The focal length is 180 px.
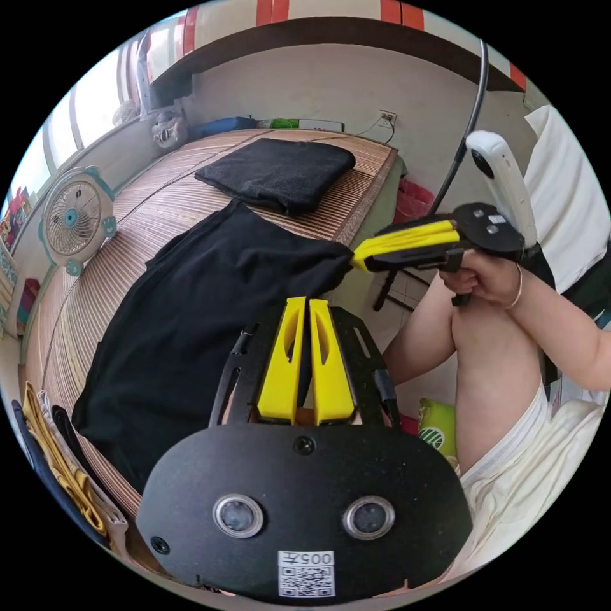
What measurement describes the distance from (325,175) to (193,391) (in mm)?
522

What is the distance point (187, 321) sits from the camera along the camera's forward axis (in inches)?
9.97

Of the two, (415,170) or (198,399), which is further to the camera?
(415,170)

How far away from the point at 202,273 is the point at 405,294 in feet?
3.480

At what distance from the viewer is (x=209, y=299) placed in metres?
0.272

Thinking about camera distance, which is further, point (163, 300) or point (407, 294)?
point (407, 294)

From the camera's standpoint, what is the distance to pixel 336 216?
36.8 centimetres

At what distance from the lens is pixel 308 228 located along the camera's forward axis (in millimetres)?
346

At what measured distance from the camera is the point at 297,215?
1.169 ft

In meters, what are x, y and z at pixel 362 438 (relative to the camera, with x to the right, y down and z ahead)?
(0.018, 0.042, 0.049)

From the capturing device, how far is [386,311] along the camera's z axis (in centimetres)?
95.7

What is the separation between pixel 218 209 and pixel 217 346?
34.7 cm

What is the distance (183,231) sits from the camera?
0.352 meters

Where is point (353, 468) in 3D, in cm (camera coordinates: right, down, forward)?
(1.4, 4.8, 4.1)

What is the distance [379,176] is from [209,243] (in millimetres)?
583

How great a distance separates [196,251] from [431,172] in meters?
1.530

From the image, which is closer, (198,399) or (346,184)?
(198,399)

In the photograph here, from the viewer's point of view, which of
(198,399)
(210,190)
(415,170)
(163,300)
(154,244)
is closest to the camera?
(198,399)

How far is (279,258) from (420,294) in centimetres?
104.6

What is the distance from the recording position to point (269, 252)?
0.964 ft

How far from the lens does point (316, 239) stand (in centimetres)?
31.3

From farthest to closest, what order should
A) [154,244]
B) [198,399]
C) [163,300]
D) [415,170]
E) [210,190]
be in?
[415,170], [210,190], [154,244], [163,300], [198,399]

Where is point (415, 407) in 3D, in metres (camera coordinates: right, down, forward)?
(0.546, 0.490, 0.745)
